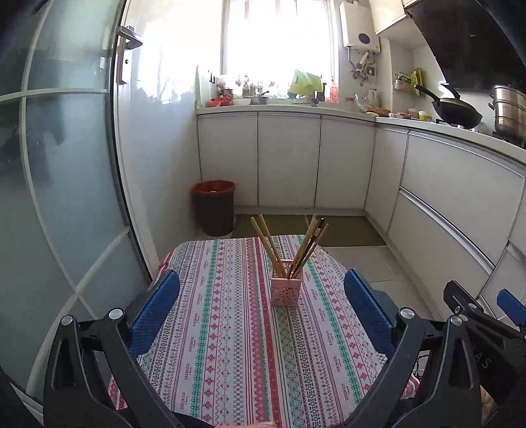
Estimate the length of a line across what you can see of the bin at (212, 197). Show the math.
Real size ≈ 24.6 cm
Opposite edges: (194, 208), (233, 208)
Size in pixels = 233 − 194 = 39 px
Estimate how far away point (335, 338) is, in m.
0.38
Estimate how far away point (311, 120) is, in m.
1.17
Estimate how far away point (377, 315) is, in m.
0.07
